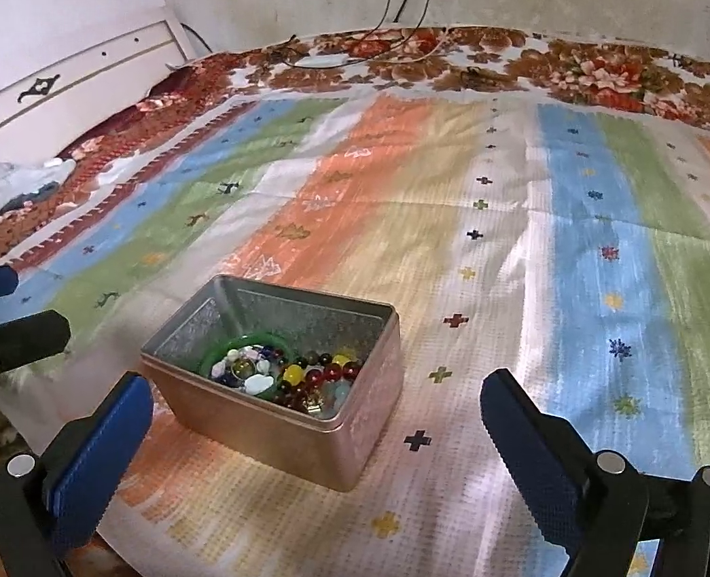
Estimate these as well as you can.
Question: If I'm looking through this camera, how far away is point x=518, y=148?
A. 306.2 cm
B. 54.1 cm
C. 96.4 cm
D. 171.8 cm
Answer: B

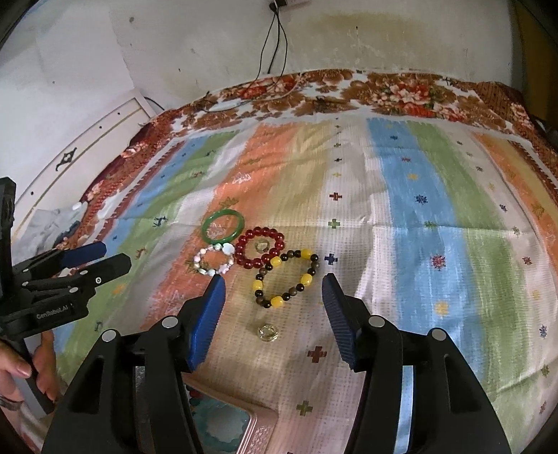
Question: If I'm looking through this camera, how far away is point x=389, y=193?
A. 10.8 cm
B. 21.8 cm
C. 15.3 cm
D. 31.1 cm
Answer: D

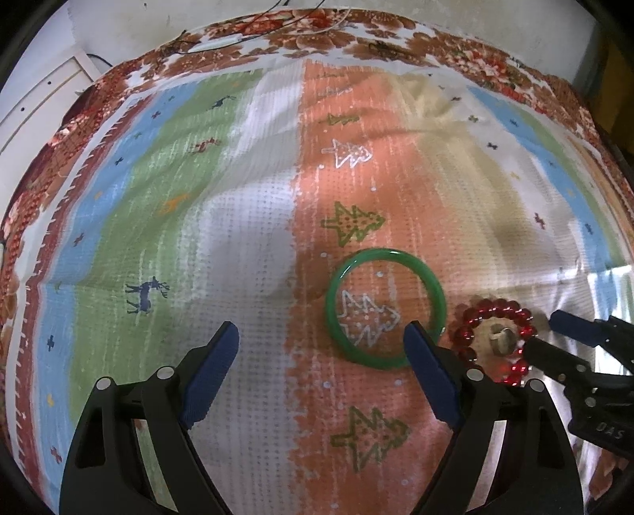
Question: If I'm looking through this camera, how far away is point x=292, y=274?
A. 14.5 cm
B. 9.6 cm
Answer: A

